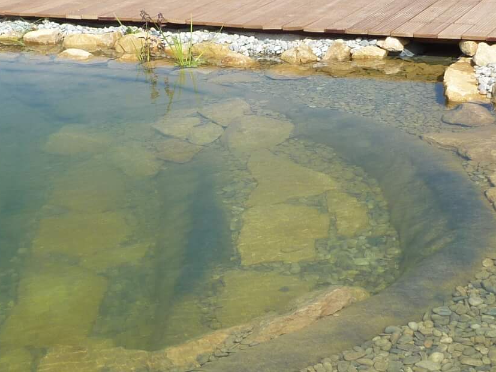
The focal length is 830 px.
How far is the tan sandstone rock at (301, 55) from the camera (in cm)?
635.9
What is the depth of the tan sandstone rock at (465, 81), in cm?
547.7
